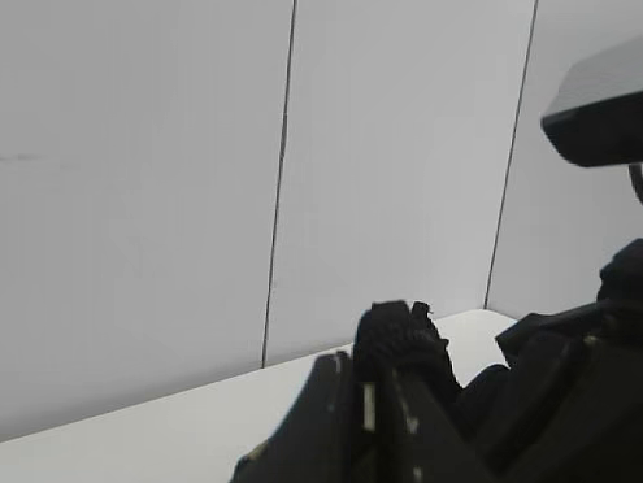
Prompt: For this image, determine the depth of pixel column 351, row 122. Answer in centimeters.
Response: Its depth is about 69.5 cm.

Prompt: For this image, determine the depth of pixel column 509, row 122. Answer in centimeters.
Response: Its depth is about 90.5 cm.

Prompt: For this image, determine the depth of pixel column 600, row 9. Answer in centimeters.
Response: Its depth is about 81.9 cm.

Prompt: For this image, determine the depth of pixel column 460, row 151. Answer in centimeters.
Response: Its depth is about 84.1 cm.

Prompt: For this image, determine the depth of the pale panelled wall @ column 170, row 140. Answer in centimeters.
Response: Its depth is about 55.9 cm.

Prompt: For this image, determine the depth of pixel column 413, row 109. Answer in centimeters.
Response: Its depth is about 75.8 cm.

